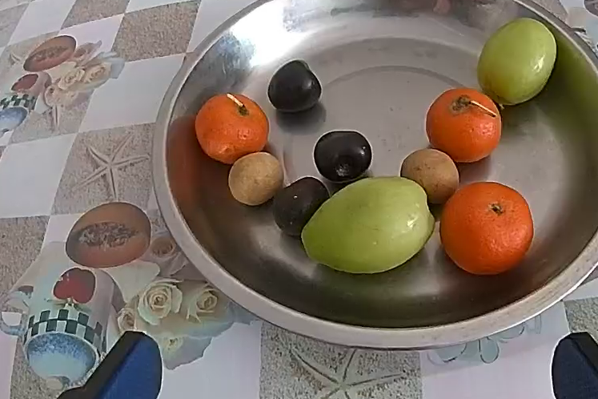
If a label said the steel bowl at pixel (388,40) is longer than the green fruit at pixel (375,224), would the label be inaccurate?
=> no
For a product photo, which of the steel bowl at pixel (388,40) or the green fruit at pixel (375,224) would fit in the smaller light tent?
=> the green fruit
